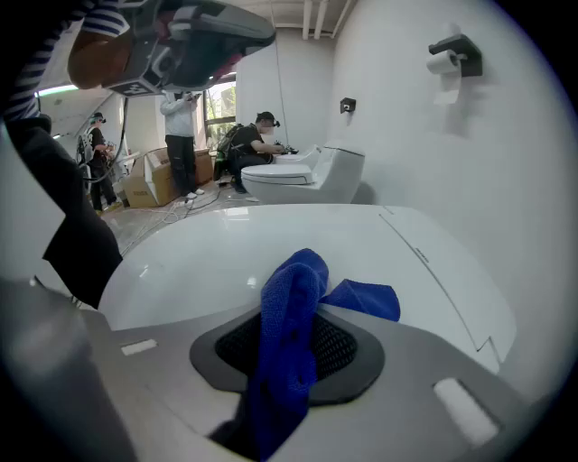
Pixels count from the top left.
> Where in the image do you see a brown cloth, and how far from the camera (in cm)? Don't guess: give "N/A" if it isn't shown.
N/A
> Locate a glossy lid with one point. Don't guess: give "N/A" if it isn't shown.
(270,239)
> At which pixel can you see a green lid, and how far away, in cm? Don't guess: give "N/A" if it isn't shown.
N/A
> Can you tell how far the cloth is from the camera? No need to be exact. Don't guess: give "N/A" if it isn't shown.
9 cm
